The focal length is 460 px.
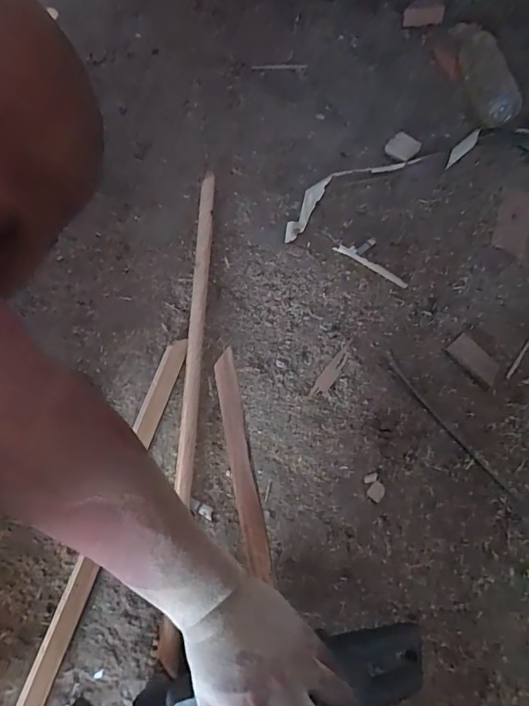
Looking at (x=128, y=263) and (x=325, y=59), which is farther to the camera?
(x=325, y=59)

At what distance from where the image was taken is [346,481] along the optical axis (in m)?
0.534

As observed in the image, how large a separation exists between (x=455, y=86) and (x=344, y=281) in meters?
0.422

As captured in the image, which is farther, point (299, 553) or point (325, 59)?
point (325, 59)

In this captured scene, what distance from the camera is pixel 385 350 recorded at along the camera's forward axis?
587mm

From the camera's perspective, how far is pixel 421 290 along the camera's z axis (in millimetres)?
624

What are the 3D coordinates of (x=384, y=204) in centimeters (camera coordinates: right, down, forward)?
(17.6, -21.7, 67.9)

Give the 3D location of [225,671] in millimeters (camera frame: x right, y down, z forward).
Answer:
(-28, 225, 327)

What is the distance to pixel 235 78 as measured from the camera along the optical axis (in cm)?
77.8

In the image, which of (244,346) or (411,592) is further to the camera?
(244,346)

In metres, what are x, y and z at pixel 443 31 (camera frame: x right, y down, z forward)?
(0.306, -0.549, 0.792)

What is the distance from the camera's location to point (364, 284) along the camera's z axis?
626mm

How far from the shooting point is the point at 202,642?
342 mm

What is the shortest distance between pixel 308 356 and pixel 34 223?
0.383 meters

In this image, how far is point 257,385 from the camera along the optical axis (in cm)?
57.5

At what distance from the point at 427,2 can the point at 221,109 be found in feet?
1.356

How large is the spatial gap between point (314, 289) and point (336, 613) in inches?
14.99

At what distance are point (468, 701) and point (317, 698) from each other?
0.703 feet

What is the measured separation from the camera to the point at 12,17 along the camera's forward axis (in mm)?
237

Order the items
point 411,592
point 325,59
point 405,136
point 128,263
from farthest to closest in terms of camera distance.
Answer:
point 325,59, point 405,136, point 128,263, point 411,592

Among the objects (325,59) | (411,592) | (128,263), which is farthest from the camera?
(325,59)

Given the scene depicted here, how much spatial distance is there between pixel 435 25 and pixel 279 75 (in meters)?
0.292

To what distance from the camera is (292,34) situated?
30.59 inches
